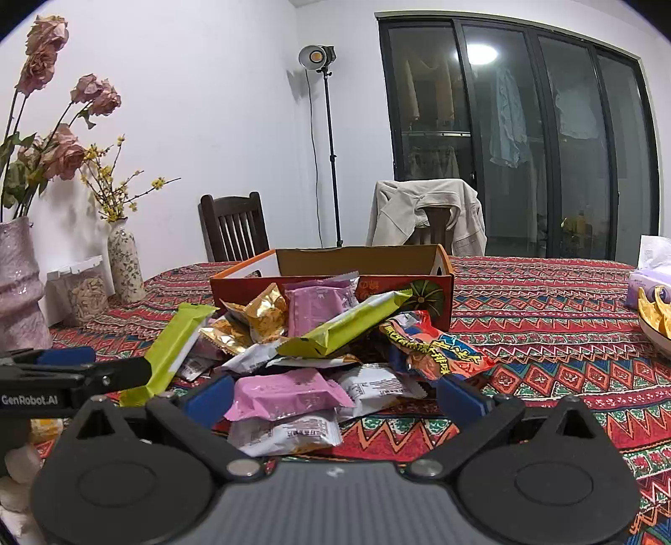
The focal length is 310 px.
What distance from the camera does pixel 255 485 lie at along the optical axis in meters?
0.050

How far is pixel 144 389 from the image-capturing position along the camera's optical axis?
0.235 meters

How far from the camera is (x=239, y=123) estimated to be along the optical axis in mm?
1172

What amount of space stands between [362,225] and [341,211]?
0.537 feet

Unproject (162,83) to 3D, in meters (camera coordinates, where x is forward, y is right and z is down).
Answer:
(0.706, -0.570, -0.717)

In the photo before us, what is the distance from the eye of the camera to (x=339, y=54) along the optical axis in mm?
1622

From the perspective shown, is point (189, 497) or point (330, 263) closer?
point (189, 497)

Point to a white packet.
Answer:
(289, 434)

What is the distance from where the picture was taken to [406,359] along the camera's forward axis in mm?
258

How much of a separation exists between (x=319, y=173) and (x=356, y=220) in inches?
15.29

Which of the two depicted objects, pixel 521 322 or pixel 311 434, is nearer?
pixel 311 434

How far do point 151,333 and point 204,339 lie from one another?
182mm

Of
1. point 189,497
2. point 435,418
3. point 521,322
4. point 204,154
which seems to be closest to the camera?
point 189,497

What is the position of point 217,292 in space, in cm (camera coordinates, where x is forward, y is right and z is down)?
(42.0, -16.9, -1.4)

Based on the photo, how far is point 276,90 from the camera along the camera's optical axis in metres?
1.463

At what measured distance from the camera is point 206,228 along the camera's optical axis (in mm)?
1032

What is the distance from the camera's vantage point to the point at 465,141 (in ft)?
6.097

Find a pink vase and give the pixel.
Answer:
[19, 285]

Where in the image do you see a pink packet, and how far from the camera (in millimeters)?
[289,396], 211 millimeters

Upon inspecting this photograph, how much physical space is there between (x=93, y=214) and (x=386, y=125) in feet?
5.979
